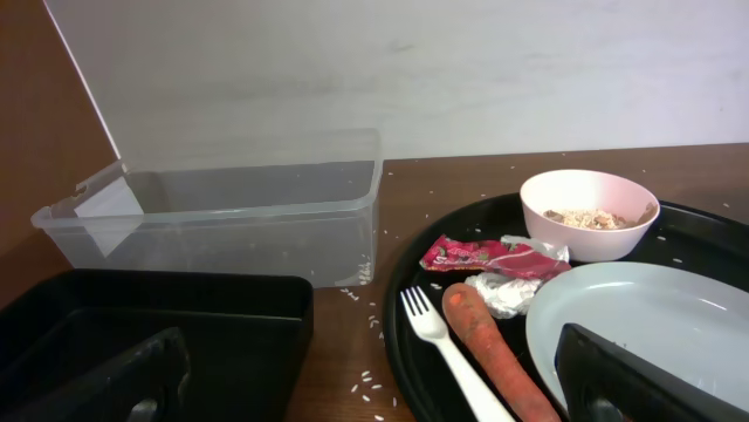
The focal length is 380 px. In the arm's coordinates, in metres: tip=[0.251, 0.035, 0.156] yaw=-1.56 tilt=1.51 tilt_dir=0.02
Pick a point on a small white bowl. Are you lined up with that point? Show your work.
Small white bowl: at (563, 189)
Going straight down, the gripper lands: below the image
Gap right in the image ≈ 0.193 m
Gap up in the image ≈ 0.309 m
Image right, in the arm's axes = (cos(yaw), sin(yaw)) = (cos(-1.56), sin(-1.56)) = (0.011, -1.000)
Image up, in the arm's axes = (-sin(yaw), cos(yaw)) = (1.000, 0.011)
Move = gap right × image right + gap up × image up = 0.193 × (0.011, -1.000) + 0.309 × (1.000, 0.011) = (0.311, -0.190) m
Goal = tip + move = (0.251, 0.035) + (0.311, -0.190) = (0.562, -0.155) m
Length of the move = √(0.311² + (-0.190)²) = 0.364 m
Lined up (within 0.02 m)? 0.364 ≥ 0.02, so no
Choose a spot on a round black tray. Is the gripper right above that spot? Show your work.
Round black tray: at (706, 242)
Going straight down, the gripper lands: below the image
Gap right in the image ≈ 0.306 m
Gap up in the image ≈ 0.239 m
Image right, in the arm's axes = (cos(yaw), sin(yaw)) = (cos(-1.56), sin(-1.56)) = (0.011, -1.000)
Image up, in the arm's axes = (-sin(yaw), cos(yaw)) = (1.000, 0.011)
Move = gap right × image right + gap up × image up = 0.306 × (0.011, -1.000) + 0.239 × (1.000, 0.011) = (0.242, -0.303) m
Goal = tip + move = (0.251, 0.035) + (0.242, -0.303) = (0.493, -0.268) m
Length of the move = √(0.242² + (-0.303)²) = 0.388 m
Lined up (within 0.02 m)? 0.388 ≥ 0.02, so no
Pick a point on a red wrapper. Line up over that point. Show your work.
Red wrapper: at (513, 259)
Going straight down, the gripper lands: below the image
Gap right in the image ≈ 0.109 m
Gap up in the image ≈ 0.210 m
Image right, in the arm's axes = (cos(yaw), sin(yaw)) = (cos(-1.56), sin(-1.56)) = (0.011, -1.000)
Image up, in the arm's axes = (-sin(yaw), cos(yaw)) = (1.000, 0.011)
Move = gap right × image right + gap up × image up = 0.109 × (0.011, -1.000) + 0.210 × (1.000, 0.011) = (0.211, -0.107) m
Goal = tip + move = (0.251, 0.035) + (0.211, -0.107) = (0.462, -0.072) m
Length of the move = √(0.211² + (-0.107)²) = 0.237 m
Lined up to begin with (within 0.02 m)? 0.237 ≥ 0.02, so no
